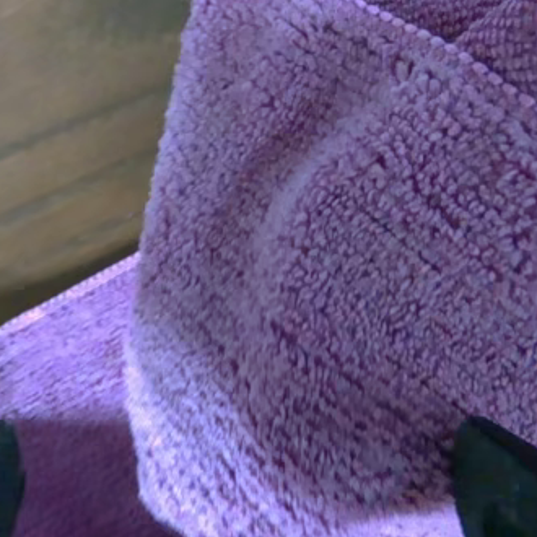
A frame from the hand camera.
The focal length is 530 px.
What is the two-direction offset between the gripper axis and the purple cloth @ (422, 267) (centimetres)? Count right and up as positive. [+3.6, +3.1]
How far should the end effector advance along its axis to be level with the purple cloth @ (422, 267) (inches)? 0.6
